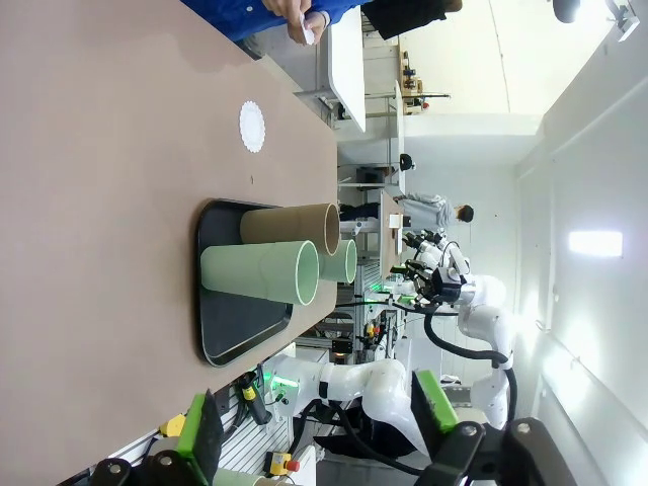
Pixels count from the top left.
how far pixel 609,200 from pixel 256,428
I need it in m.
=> 3.03
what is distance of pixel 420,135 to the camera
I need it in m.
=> 3.99
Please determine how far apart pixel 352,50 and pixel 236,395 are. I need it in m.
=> 1.36
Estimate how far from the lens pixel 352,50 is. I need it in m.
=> 1.38
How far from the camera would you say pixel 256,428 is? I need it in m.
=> 1.03
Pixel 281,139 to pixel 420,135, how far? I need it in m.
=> 3.64
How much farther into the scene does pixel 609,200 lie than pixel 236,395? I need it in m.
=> 1.44
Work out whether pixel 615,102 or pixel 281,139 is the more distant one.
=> pixel 615,102
